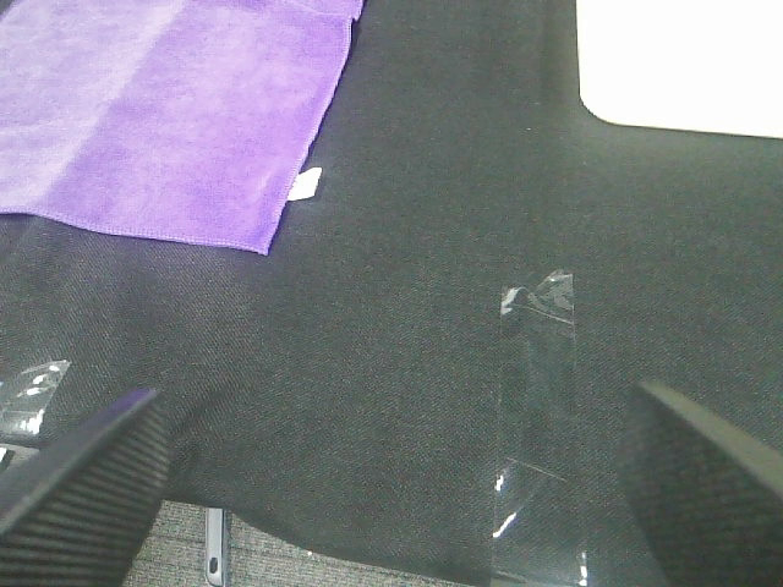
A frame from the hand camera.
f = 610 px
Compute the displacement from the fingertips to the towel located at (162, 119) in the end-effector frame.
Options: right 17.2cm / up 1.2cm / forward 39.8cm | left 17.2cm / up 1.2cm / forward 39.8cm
left 17.2cm / up 1.2cm / forward 39.8cm
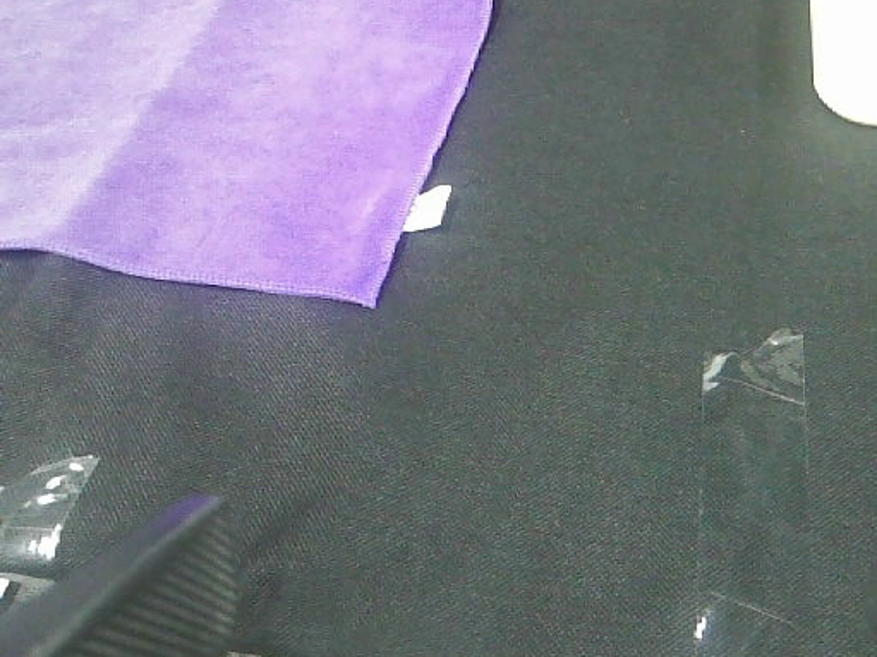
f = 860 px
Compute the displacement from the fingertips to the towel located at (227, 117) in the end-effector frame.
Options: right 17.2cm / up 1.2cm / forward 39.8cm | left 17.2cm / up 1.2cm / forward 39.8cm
left 17.2cm / up 1.2cm / forward 39.8cm
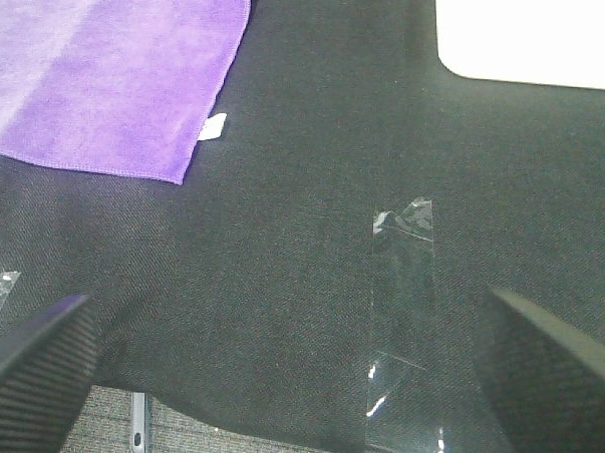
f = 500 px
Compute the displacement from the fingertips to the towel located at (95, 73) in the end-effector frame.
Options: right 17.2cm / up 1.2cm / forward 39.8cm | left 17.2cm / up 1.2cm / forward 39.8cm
left 17.2cm / up 1.2cm / forward 39.8cm
